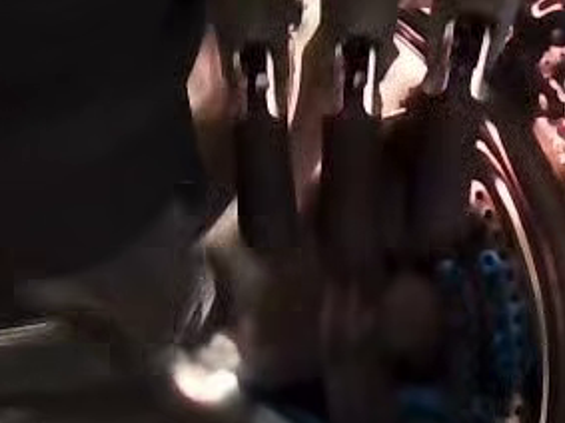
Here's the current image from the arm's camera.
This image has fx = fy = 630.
(1) depth of the point at (58, 120)
A rough figure will do.
Solution: about 92 millimetres
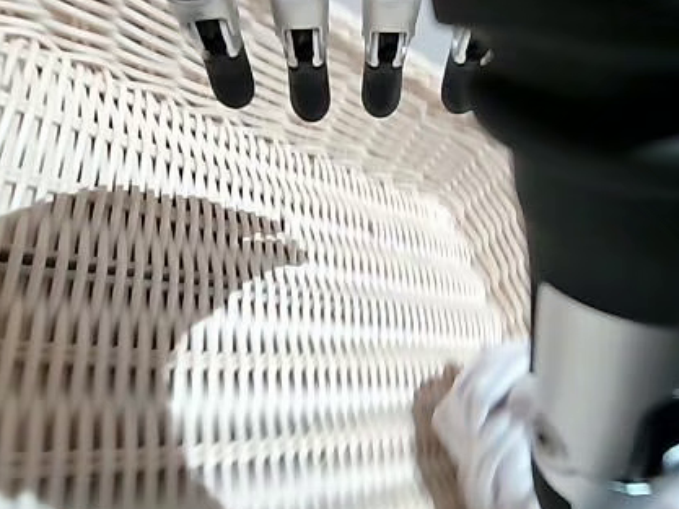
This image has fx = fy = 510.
(2) depth of the point at (129, 98)
A rough figure will do.
Solution: about 222 millimetres
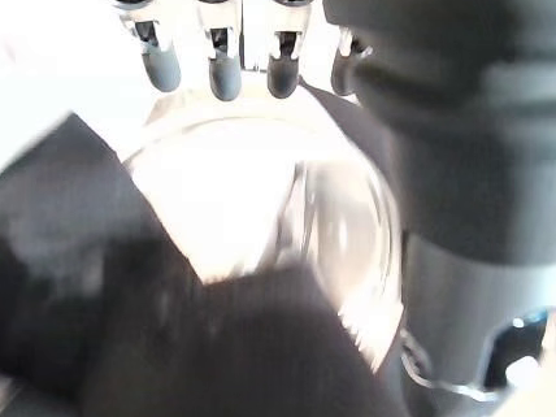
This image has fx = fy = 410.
(3) depth of the point at (407, 331)
A rough figure will do.
Solution: about 105 millimetres
